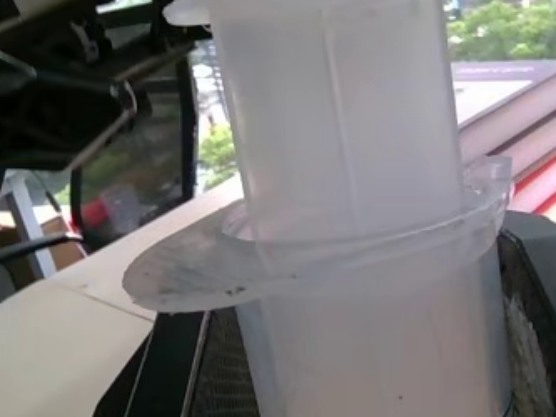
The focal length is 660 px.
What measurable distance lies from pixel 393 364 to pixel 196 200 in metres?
0.786

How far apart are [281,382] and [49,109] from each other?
0.090 metres

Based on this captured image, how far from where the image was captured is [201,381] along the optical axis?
0.231 ft

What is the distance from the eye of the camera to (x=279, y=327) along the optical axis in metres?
0.077

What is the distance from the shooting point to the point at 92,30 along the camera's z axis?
0.193 meters

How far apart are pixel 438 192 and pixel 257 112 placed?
0.022m

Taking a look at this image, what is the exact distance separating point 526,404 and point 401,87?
41 millimetres

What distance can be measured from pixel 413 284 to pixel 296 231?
0.015 metres

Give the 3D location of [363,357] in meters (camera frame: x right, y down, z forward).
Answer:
(0.010, 0.017, 0.074)

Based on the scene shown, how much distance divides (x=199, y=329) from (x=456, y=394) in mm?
31

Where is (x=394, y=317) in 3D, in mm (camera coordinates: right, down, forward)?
(13, 12, 73)

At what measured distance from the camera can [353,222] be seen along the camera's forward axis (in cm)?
7.3

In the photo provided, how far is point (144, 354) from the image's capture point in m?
0.076

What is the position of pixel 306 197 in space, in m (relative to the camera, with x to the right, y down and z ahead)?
(0.003, -0.001, 0.075)

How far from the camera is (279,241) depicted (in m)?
0.077

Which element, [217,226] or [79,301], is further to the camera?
[79,301]

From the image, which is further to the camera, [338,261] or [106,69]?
[106,69]

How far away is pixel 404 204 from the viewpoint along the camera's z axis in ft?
0.237

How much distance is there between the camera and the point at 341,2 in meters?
0.068

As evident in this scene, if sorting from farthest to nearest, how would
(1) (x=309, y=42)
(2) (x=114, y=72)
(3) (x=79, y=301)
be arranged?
(3) (x=79, y=301), (2) (x=114, y=72), (1) (x=309, y=42)

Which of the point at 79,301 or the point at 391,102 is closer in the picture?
the point at 391,102

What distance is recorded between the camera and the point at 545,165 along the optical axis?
2.010 feet

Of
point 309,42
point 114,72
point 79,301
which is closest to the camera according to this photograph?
point 309,42
